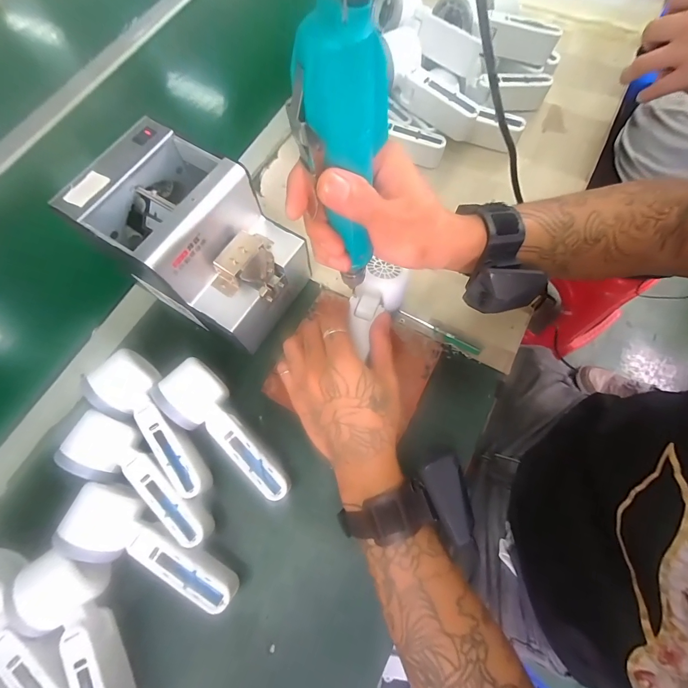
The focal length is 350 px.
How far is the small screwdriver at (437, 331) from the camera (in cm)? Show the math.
Opposite edges: (394, 313), (479, 354)
Physical size across the line of sight: about 11.0 cm
Apparent size = sqrt((479 - 394)^2 + (354 - 313)^2) = 94 px
Depth = focal length * physical size / apparent size = 350 * 11.0 / 94 = 41.0 cm
